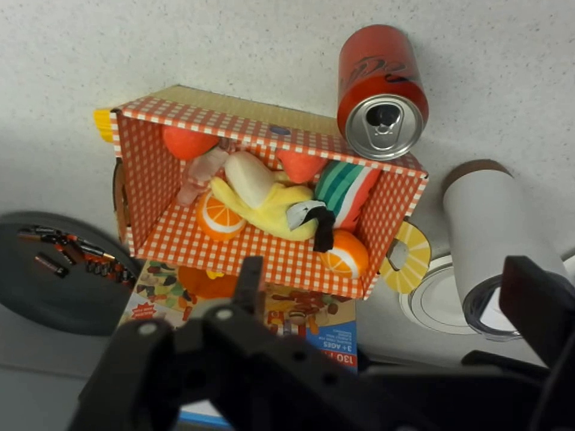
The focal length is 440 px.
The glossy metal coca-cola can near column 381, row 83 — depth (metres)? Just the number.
0.289
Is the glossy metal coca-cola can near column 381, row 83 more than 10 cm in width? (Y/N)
N
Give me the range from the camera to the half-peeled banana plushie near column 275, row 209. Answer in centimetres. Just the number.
45.0
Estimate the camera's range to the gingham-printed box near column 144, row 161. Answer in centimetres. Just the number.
41.1
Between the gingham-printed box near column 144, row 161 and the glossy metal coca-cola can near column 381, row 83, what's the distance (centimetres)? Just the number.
23.5
